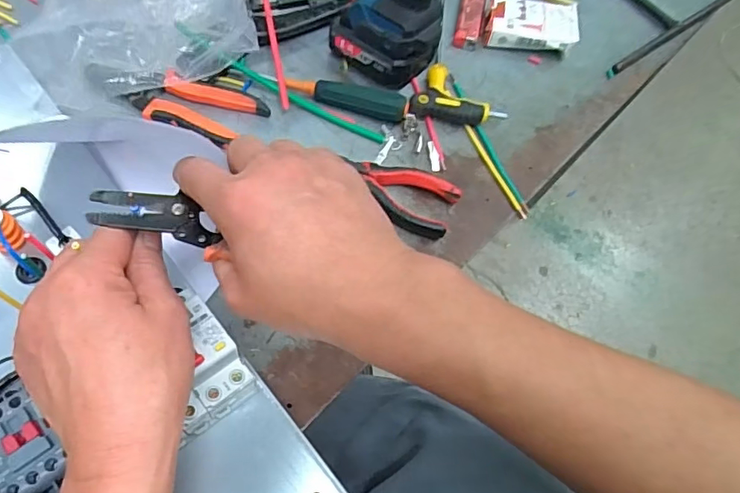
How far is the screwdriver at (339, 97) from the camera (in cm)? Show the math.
Edge pixels: (285, 85), (407, 109)
True size across the view ≈ 11.6 cm
Apparent size = √((407 − 285)² + (109 − 85)²) = 124 px
Focal length ≈ 510 px
Depth = focal length × true size / apparent size = 510 × 11.6 / 124 = 47.7 cm
